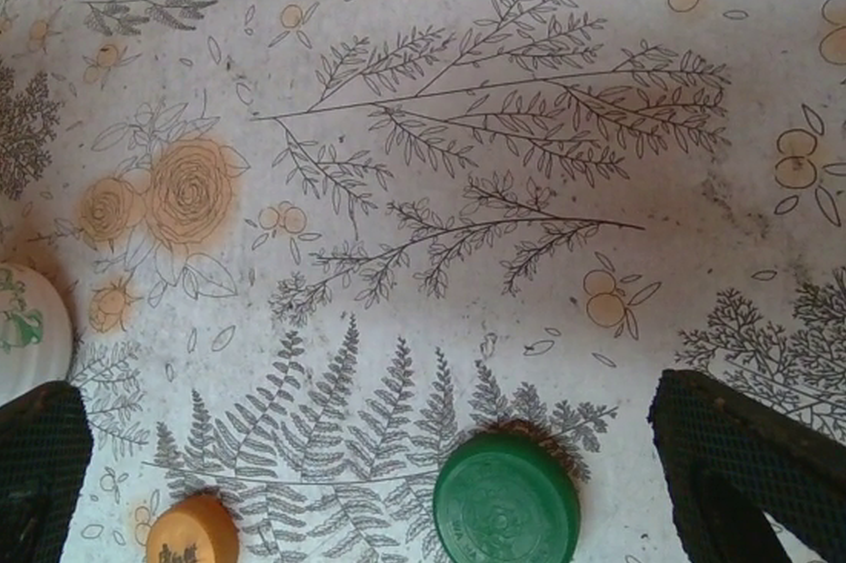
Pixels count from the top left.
**Question:** Suppose the picture is mirrored top-to-bottom. Is the green cap at pixel (504, 507) then to the left or right of the orange cap at pixel (197, 531)?
**Answer:** right

**Question:** For the longest reach from an image edge to the orange cap at pixel (197, 531), should the arm enter from the right or left edge?
**Answer:** right

